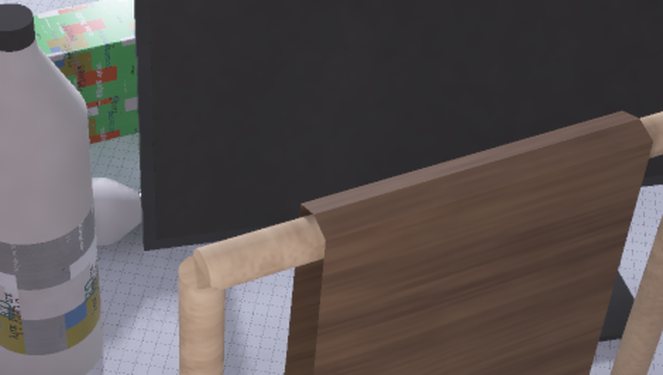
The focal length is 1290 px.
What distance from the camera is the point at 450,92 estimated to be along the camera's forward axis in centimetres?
92.9

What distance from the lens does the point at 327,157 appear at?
942 mm

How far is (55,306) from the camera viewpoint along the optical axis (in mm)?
913

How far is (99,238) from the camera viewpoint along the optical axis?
105.6 centimetres

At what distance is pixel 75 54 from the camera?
1.104 metres

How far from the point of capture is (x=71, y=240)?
883mm

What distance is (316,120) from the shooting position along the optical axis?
36.03 inches

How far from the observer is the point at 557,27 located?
2.996 ft

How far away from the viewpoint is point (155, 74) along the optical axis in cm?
85.1
